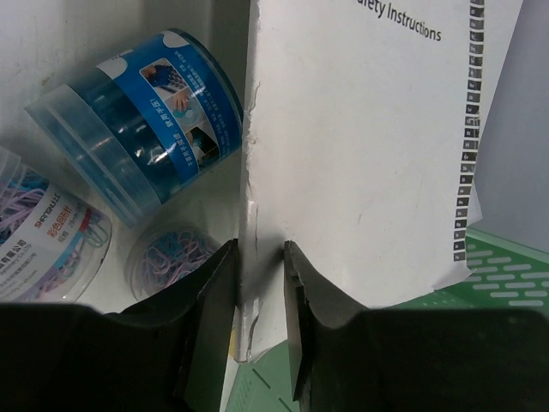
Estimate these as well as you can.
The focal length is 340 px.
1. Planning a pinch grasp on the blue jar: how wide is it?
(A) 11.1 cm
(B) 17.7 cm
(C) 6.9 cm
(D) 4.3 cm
(C)
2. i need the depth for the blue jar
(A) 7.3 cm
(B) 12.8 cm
(B)
